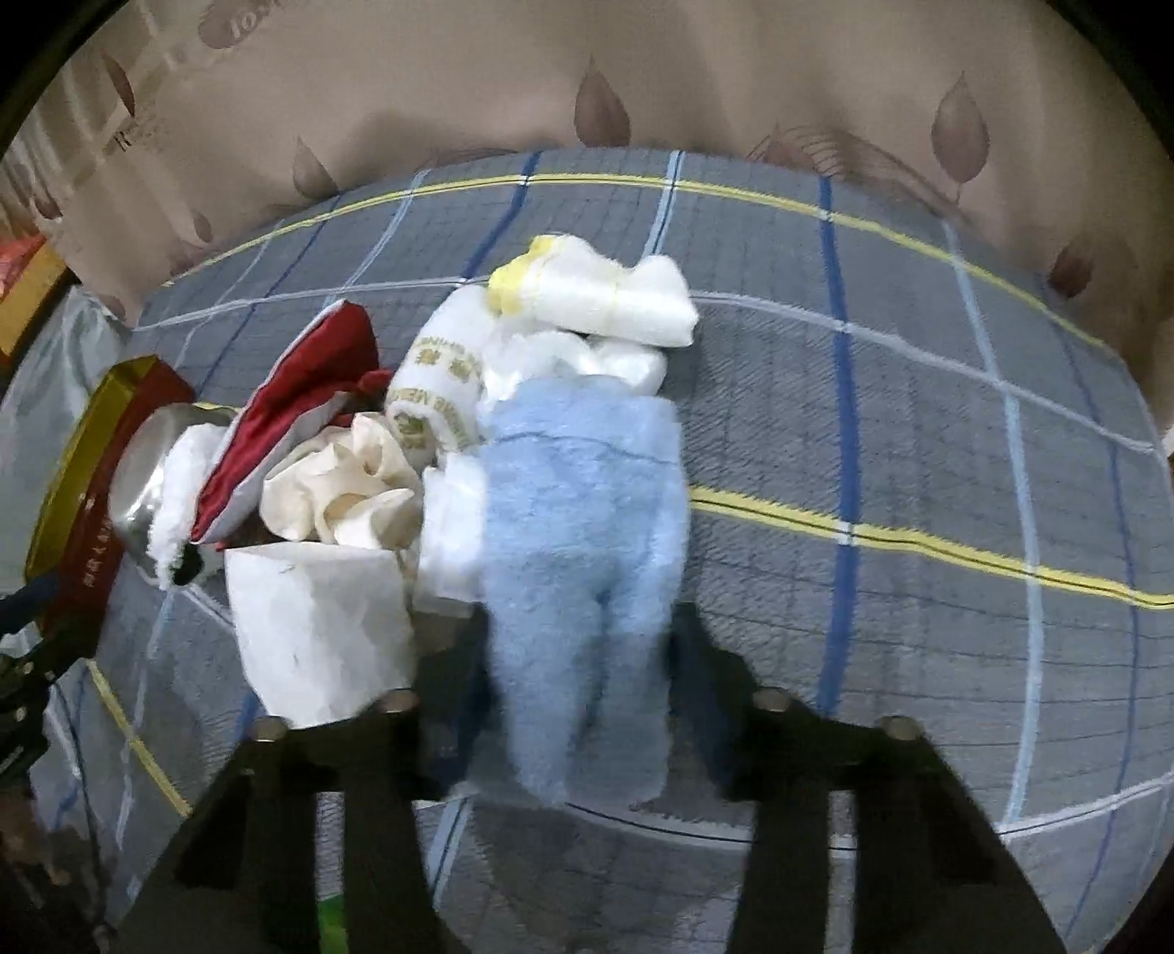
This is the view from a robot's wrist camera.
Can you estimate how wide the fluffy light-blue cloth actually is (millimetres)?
46 mm
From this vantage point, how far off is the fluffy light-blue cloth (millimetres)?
105 mm
